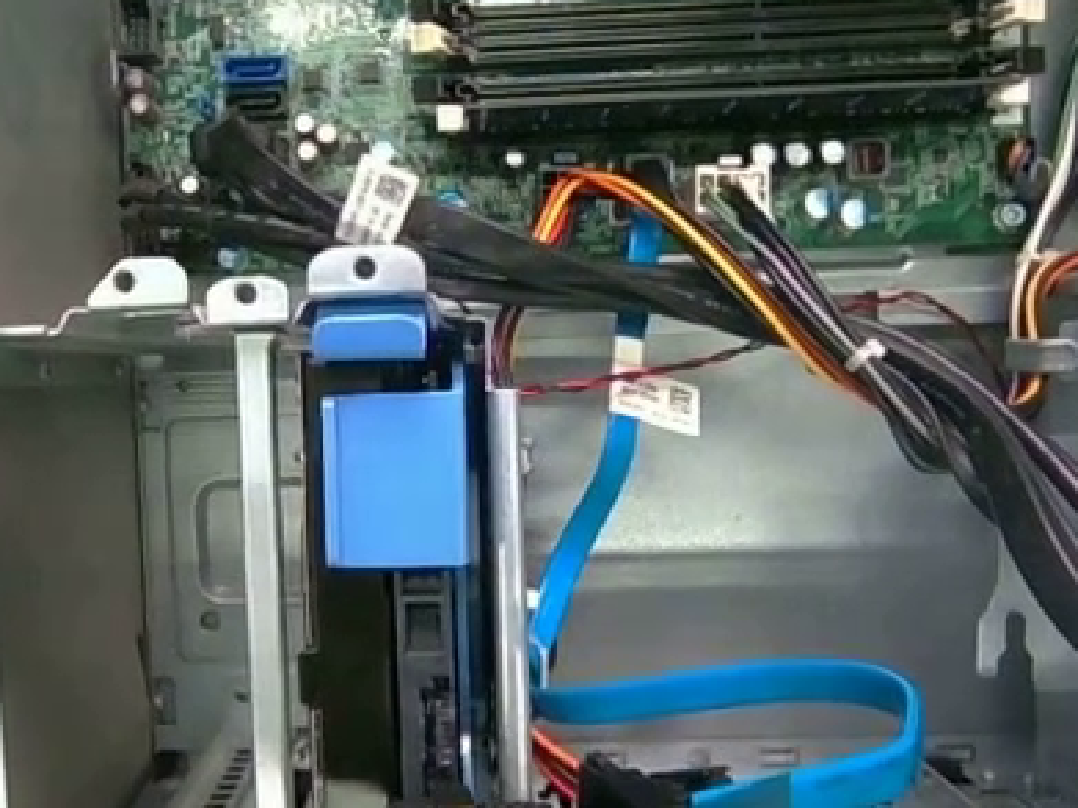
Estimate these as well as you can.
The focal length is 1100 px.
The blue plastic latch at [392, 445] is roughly 21mm across.
